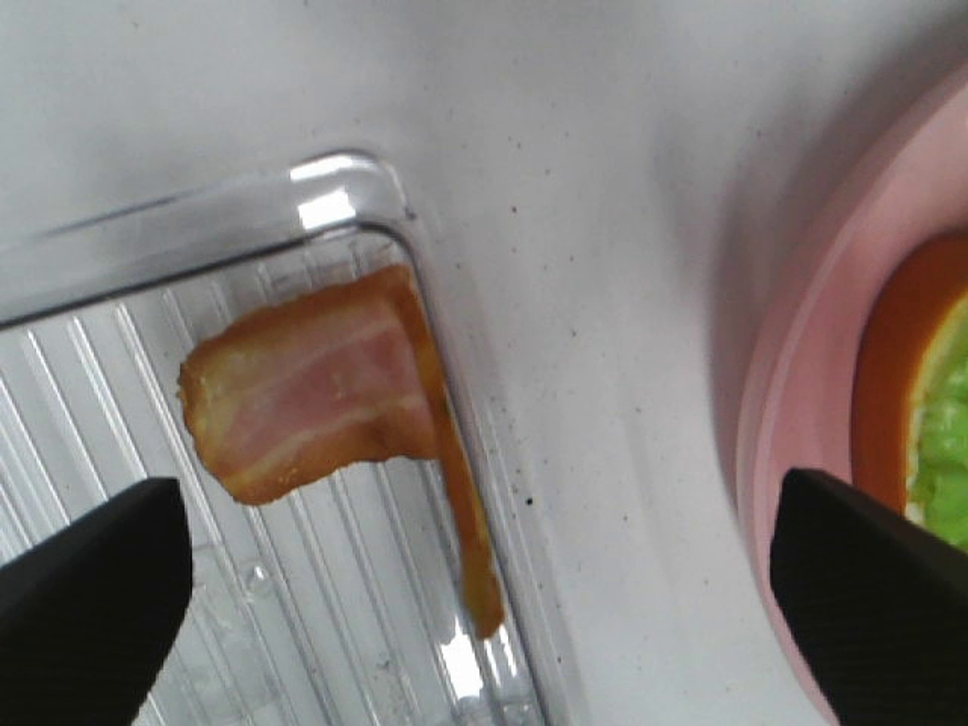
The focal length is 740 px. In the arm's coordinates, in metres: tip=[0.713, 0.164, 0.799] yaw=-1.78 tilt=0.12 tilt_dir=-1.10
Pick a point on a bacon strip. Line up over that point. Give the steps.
Bacon strip: pixel (324, 381)
Going straight down, the gripper lands at: (452, 389)
Gap right in the picture ≈ -0.029 m
Gap up in the picture ≈ 0.004 m
Picture right, in the arm's axes = (cos(yaw), sin(yaw)) = (cos(-1.78), sin(-1.78)) = (-0.208, -0.978)
Picture up, in the arm's axes = (-sin(yaw), cos(yaw)) = (0.978, -0.208)
Move = gap right * picture right + gap up * picture up = -0.029 * (-0.208, -0.978) + 0.004 * (0.978, -0.208) = (0.010, 0.028) m
Goal = tip + move = (0.713, 0.164) + (0.010, 0.028) = (0.723, 0.192) m
Distance to move = sqrt(0.010^2 + 0.028^2) = 0.030 m
Lined up before moving (within 0.02 m)? 0.030 >= 0.02, so no
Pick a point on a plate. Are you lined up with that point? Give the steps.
Plate: pixel (902, 197)
Going straight down, the gripper lands at: (452, 389)
Gap right in the picture ≈ 0.104 m
Gap up in the picture ≈ 0.048 m
Picture right, in the arm's axes = (cos(yaw), sin(yaw)) = (cos(-1.78), sin(-1.78)) = (-0.208, -0.978)
Picture up, in the arm's axes = (-sin(yaw), cos(yaw)) = (0.978, -0.208)
Move = gap right * picture right + gap up * picture up = 0.104 * (-0.208, -0.978) + 0.048 * (0.978, -0.208) = (0.025, -0.112) m
Goal = tip + move = (0.713, 0.164) + (0.025, -0.112) = (0.738, 0.052) m
Distance to move = sqrt(0.025^2 + (-0.112)^2) = 0.115 m
Lined up (within 0.02 m)? 0.115 >= 0.02, so no
